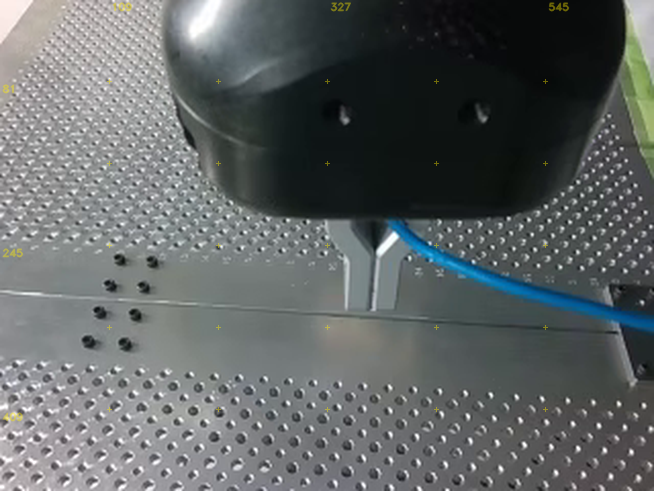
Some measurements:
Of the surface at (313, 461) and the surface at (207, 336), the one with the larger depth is the surface at (207, 336).
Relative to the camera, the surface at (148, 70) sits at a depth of 78 cm.
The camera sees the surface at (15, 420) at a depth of 47 cm.
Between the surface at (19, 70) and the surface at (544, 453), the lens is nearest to the surface at (544, 453).
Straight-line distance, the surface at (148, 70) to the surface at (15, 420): 47 cm.
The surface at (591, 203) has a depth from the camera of 64 cm.
